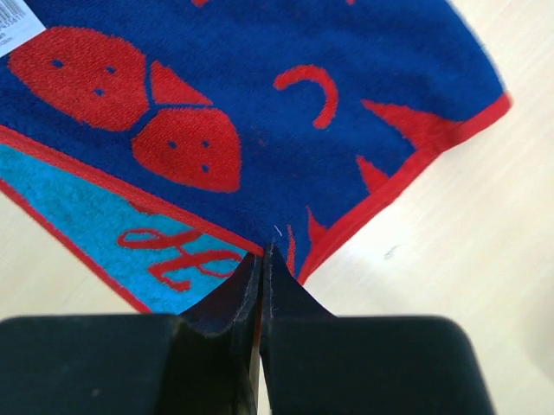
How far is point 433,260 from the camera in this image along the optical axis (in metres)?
0.240

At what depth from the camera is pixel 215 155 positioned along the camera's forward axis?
0.198 metres

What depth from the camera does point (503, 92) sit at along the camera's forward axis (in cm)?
20.1

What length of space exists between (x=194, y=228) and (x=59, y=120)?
0.309ft

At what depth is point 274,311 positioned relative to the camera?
3.11 inches

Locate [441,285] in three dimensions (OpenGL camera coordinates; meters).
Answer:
(0.117, -0.055, -0.245)

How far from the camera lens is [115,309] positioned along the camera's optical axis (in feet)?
0.703

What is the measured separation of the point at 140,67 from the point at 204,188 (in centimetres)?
7.4

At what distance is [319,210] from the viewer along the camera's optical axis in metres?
0.216

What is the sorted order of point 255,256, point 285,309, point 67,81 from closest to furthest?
point 285,309, point 255,256, point 67,81

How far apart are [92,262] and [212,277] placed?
7.3 cm

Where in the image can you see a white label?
(13, 21)

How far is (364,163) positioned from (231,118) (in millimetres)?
85

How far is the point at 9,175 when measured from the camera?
0.190 metres

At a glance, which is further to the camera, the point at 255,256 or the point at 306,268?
the point at 306,268

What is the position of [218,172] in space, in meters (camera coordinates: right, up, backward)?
(-0.035, 0.022, -0.201)

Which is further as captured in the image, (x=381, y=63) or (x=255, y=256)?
(x=381, y=63)

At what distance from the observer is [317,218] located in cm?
21.7
